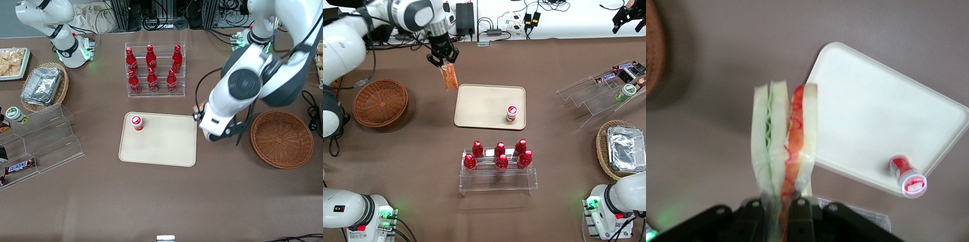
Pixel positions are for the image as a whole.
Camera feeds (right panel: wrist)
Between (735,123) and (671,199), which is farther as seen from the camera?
(671,199)

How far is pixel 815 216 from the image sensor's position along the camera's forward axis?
4.10 inches

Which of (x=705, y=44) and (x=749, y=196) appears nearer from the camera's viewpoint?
(x=705, y=44)

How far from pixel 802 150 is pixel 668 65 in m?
0.41

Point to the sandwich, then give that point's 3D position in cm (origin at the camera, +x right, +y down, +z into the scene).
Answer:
(785, 147), at (-1.6, 1.6, 13.1)

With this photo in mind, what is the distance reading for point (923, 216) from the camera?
0.56 meters

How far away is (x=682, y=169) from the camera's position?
492 millimetres

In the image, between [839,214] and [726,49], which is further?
[726,49]

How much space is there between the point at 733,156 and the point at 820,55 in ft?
1.03

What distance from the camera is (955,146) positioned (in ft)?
1.54

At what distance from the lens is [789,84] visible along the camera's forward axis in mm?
415

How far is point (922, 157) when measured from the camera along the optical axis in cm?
48.3

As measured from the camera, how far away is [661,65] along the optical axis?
34.9 centimetres

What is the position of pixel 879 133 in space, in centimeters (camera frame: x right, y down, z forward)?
(16.6, 2.4, 45.7)

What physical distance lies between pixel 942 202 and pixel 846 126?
36.6 centimetres

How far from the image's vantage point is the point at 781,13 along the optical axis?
365 mm

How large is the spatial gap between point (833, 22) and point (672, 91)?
0.36 metres

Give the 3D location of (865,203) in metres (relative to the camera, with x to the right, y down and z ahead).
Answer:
(0.157, 0.220, 0.537)
